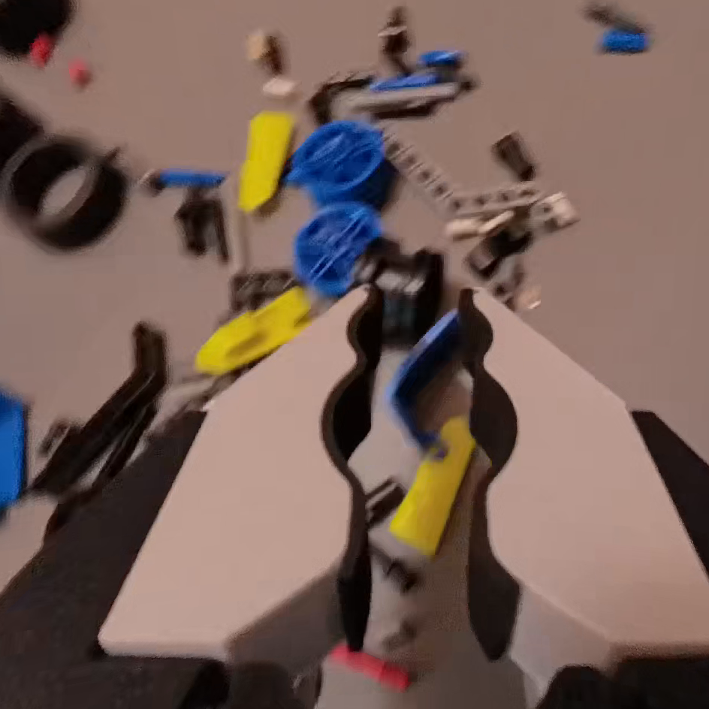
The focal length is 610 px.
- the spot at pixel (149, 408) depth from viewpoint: 21 centimetres
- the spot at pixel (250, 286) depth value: 21 centimetres
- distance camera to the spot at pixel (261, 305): 21 centimetres
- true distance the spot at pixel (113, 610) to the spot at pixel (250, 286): 15 centimetres
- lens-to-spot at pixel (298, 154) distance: 21 centimetres
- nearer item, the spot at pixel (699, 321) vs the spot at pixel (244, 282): the spot at pixel (699, 321)
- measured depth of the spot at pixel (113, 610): 7 centimetres
